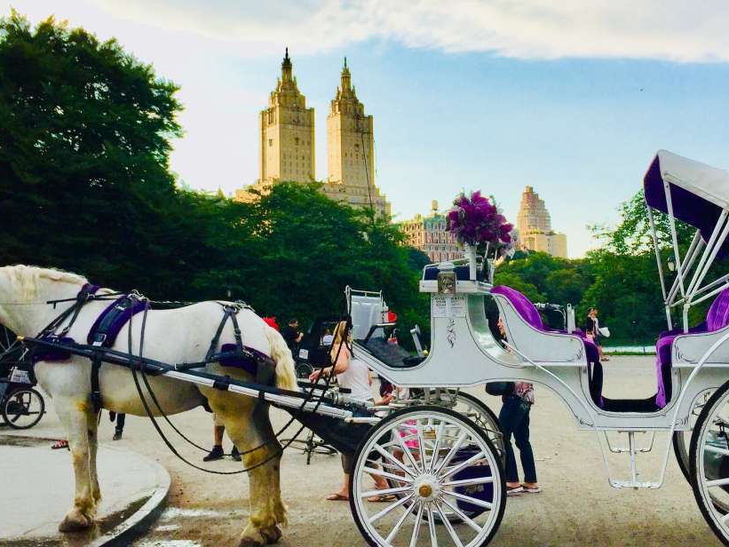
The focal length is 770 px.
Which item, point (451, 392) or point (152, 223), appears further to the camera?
point (152, 223)

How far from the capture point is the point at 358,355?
587cm

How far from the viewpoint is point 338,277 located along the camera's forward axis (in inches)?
1456

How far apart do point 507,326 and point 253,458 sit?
7.25 ft

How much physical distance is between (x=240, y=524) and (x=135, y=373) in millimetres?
1694

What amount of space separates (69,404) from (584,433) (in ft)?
27.5

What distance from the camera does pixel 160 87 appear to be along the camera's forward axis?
113 feet

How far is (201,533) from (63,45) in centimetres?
3040

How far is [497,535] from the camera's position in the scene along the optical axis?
6.07 metres

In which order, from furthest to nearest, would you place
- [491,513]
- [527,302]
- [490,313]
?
[490,313] > [527,302] > [491,513]

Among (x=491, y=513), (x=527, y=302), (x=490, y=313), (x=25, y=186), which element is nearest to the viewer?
(x=491, y=513)

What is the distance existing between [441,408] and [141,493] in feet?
11.6

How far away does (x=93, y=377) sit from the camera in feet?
19.9

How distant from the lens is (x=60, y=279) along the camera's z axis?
6570 mm

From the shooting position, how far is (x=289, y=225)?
38.4 m

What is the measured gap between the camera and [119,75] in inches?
1296

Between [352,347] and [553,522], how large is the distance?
7.45ft

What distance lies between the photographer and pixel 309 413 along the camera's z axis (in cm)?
591

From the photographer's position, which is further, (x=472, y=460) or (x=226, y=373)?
(x=226, y=373)

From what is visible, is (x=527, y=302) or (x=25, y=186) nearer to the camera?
(x=527, y=302)

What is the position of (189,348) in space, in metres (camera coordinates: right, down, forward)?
(-1.37, 0.59, 6.15)

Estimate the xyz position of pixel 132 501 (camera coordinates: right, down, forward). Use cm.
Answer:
(-208, 205, 709)

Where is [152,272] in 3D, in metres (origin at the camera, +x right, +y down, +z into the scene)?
(-8.61, -0.05, 31.95)
